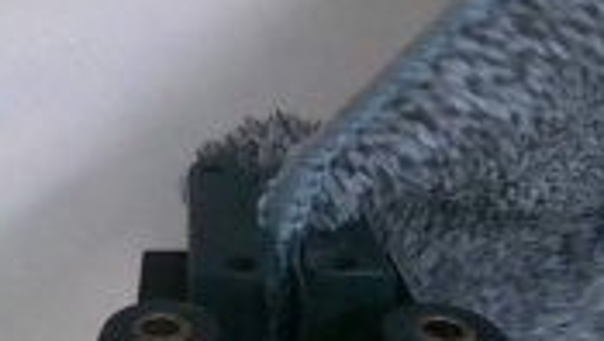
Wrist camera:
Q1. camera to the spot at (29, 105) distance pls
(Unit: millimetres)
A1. I'd say 173 millimetres.

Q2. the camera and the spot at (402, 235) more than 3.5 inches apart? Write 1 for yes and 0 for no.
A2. 1

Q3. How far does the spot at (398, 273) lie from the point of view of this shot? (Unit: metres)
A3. Somewhere near 0.091 metres.

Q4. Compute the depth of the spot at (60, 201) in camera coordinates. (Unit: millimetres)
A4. Estimated at 168 millimetres.

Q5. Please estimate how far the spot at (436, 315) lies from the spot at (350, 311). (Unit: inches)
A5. The distance is about 0.4 inches.

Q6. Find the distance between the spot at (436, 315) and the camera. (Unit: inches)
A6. Maybe 3.1 inches.

